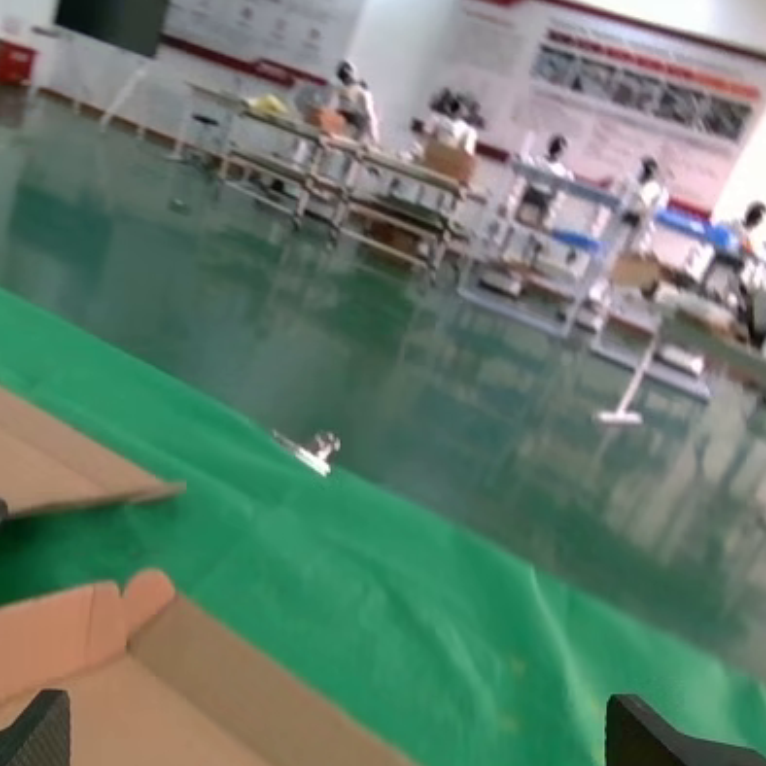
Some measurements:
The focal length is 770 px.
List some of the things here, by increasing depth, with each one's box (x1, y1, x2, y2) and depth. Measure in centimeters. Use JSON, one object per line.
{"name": "silver metal clip", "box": [272, 432, 340, 476], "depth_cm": 75.2}
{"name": "white humanoid robot", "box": [610, 157, 671, 255], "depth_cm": 403.5}
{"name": "white humanoid robot", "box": [496, 134, 574, 257], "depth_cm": 482.4}
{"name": "white humanoid robot", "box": [416, 91, 478, 159], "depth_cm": 490.4}
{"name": "white humanoid robot", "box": [334, 60, 379, 146], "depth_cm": 514.8}

